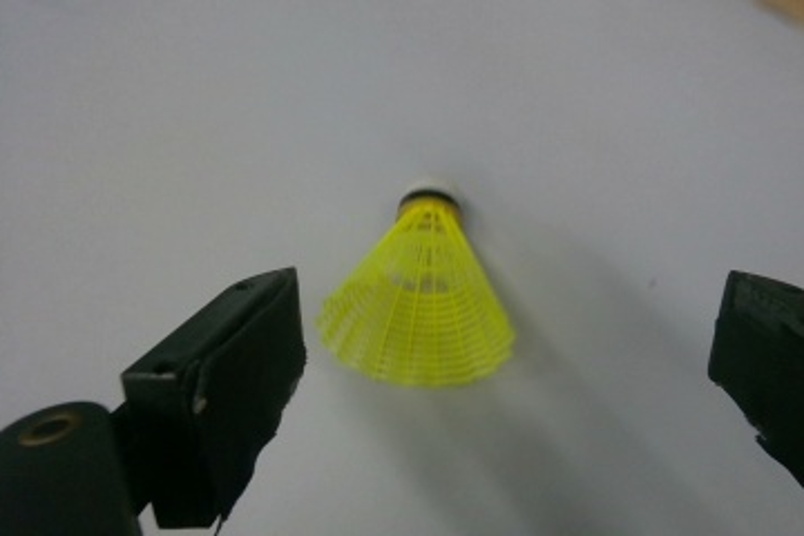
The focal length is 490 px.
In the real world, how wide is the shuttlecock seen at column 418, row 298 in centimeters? 6.7 centimeters
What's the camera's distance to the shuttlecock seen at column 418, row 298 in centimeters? 19.1 centimeters
